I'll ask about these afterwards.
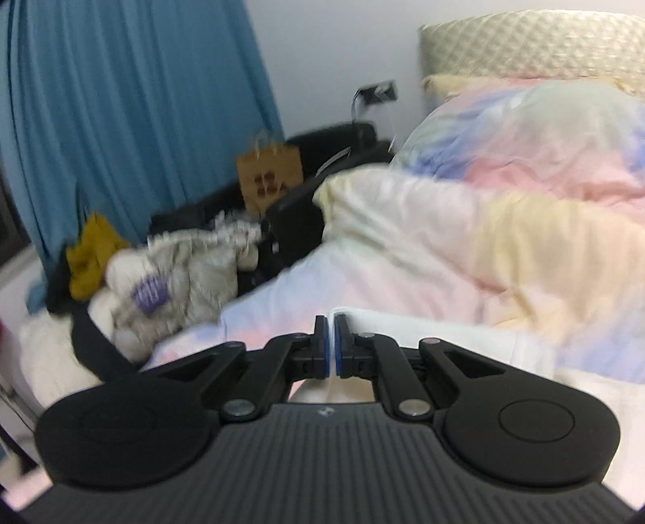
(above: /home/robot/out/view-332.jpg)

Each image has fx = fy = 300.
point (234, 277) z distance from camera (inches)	34
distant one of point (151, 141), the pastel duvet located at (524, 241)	point (151, 141)
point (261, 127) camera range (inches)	61
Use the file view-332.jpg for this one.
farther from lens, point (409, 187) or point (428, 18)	point (428, 18)
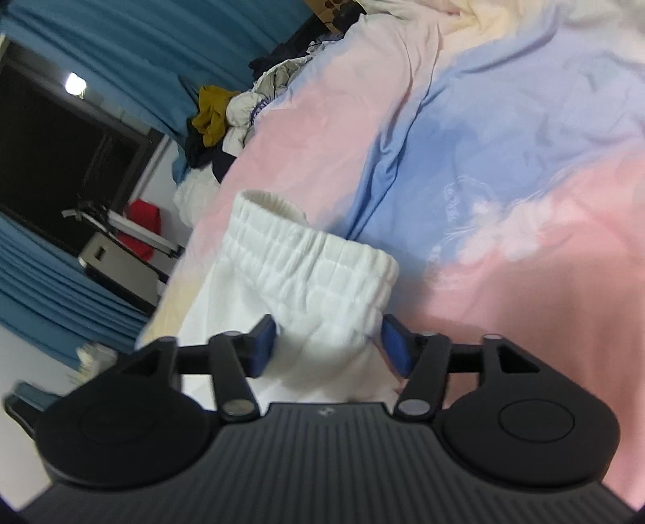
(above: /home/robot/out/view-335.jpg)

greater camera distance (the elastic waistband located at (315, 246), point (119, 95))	point (119, 95)
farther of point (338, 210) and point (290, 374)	point (338, 210)
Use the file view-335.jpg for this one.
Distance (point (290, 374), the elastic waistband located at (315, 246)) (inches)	2
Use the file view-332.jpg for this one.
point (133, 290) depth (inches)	28
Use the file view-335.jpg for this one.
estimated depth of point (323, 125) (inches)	14
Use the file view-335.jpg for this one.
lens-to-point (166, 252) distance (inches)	55
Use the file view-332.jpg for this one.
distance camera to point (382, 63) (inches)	48
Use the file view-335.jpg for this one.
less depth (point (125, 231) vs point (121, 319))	point (125, 231)
